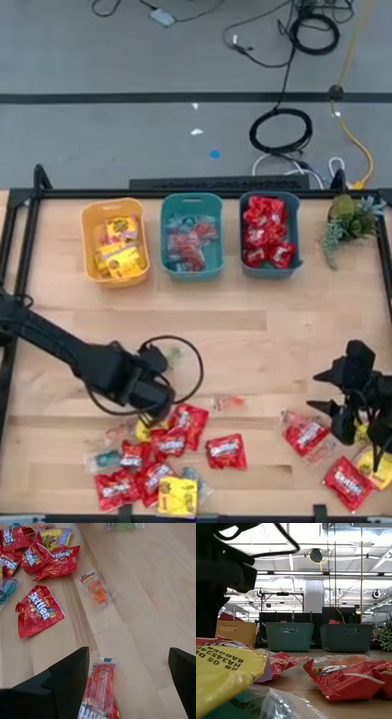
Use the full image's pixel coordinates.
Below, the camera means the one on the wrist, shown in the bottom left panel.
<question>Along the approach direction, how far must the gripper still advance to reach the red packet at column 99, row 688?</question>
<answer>64 mm</answer>
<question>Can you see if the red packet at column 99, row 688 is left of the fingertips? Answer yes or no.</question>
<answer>yes</answer>
